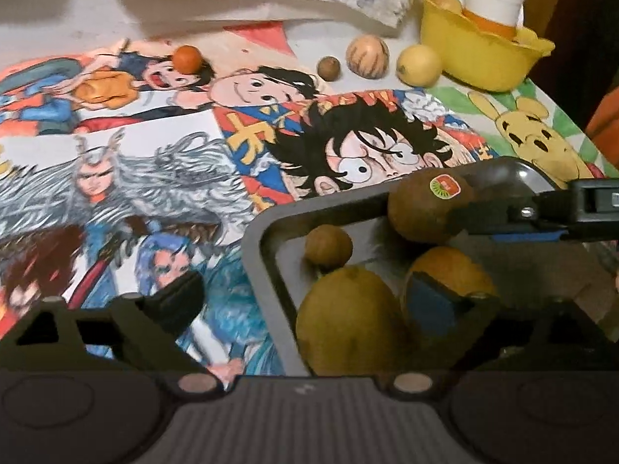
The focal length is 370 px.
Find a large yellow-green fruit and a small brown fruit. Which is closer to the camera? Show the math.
Large yellow-green fruit: at (349, 322), depth ~ 15.5 cm
Small brown fruit: at (328, 246), depth ~ 22.1 cm
Compare the depths: 15.5 < 22.1
Answer: large yellow-green fruit
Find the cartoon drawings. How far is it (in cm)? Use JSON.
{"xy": [114, 161], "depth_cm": 26.1}
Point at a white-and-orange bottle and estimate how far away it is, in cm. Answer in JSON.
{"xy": [495, 5], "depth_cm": 39.2}
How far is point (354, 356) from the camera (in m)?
0.149
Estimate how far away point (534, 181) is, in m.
0.319
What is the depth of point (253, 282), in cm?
20.3
